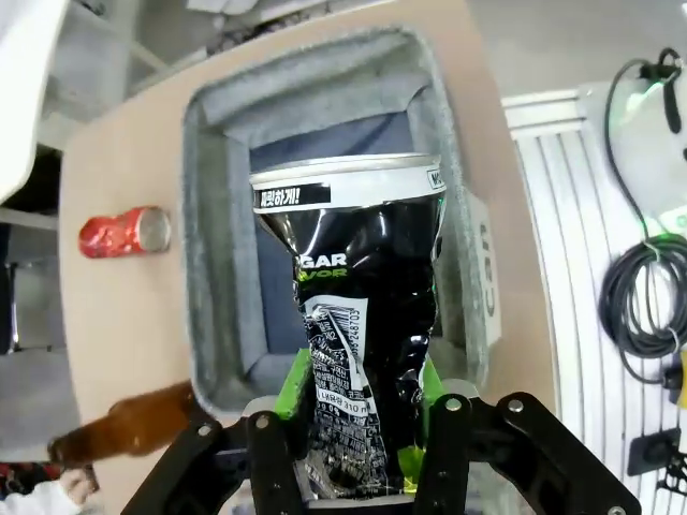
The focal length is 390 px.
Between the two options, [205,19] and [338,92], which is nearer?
[338,92]

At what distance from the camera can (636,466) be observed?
354 mm

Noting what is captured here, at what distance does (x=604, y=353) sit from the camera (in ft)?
1.280

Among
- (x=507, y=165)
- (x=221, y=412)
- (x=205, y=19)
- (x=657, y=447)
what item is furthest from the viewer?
(x=205, y=19)

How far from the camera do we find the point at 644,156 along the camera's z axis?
0.324 m

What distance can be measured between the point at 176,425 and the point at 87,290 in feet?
0.853

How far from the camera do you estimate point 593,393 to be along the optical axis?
1.281 ft

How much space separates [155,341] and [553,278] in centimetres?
47.0

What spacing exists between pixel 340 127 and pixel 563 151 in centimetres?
28.4

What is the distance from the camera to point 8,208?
1414 mm

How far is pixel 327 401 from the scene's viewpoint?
113 millimetres

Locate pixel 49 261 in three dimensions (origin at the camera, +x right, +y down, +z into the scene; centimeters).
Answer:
(-159.9, -1.1, 169.9)

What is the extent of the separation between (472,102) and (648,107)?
0.220 metres

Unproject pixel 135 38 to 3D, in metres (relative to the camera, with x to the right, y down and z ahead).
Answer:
(-1.131, -1.227, 1.657)

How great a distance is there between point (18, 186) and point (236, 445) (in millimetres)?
764

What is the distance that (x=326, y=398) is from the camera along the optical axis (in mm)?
112

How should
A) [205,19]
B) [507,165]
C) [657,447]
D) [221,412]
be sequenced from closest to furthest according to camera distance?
[221,412] → [507,165] → [657,447] → [205,19]

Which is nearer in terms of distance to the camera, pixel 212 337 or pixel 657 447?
pixel 212 337

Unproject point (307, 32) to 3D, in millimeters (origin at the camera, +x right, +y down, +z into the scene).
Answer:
(-40, -254, 377)

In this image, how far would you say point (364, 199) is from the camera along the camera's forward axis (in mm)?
95

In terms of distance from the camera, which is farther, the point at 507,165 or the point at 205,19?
the point at 205,19

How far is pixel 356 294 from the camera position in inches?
3.98
